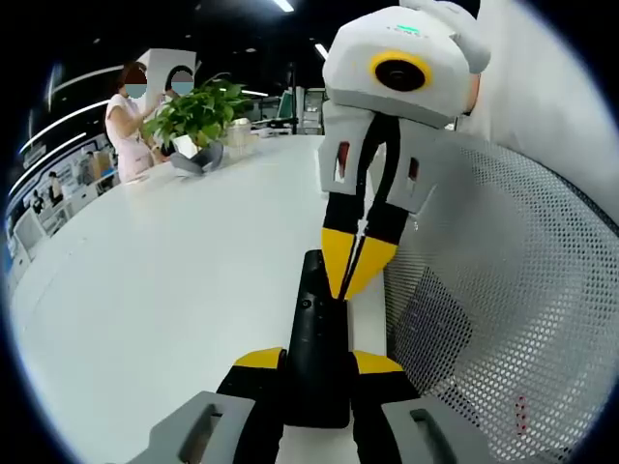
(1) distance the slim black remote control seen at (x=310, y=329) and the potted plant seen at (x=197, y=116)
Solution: Approx. 64.7 cm
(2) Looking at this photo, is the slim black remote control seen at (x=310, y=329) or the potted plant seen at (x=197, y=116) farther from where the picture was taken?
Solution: The potted plant
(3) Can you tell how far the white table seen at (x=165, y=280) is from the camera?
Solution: Approx. 16.8 cm
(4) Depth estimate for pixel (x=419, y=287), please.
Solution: Approx. 18.8 cm
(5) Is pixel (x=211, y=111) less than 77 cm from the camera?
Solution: Yep
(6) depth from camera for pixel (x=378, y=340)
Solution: Approx. 13.4 cm
